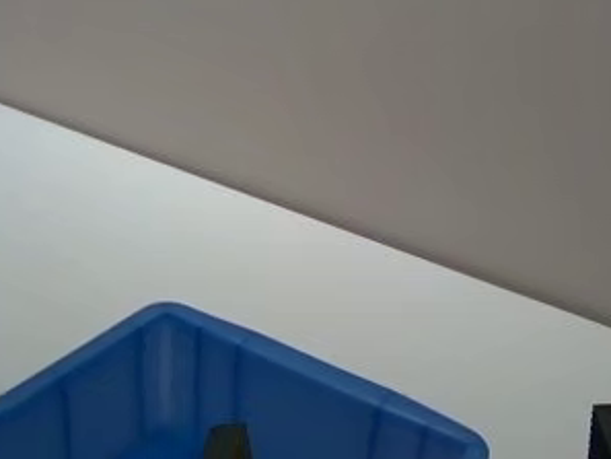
- the spot at (219, 252) depth from viewpoint: 60.5 centimetres
- direct distance the spot at (219, 252)–the spot at (574, 326): 26.2 centimetres
- depth order the spot at (574, 326) vs the spot at (245, 58) - farther: The spot at (245, 58)
